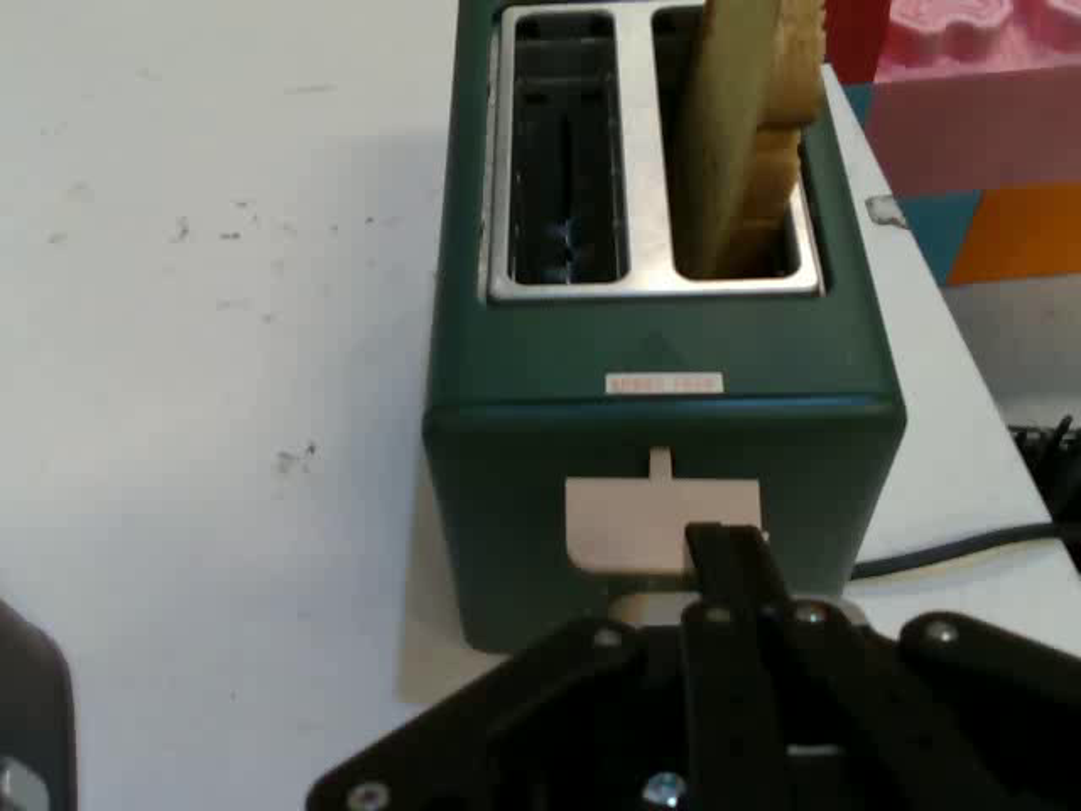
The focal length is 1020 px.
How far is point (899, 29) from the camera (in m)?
0.94
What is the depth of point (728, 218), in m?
0.30
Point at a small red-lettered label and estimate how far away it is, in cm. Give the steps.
Pixel: (620, 384)
Opposite edges: (605, 385), (723, 383)
Size in the image = √((723 − 605)² + (385 − 383)²) = 118 px
Real size ≈ 3.0 cm
Depth = focal length × real size / size in the image = 1020 × 3.0 / 118 = 25.9 cm
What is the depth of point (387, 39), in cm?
62.2
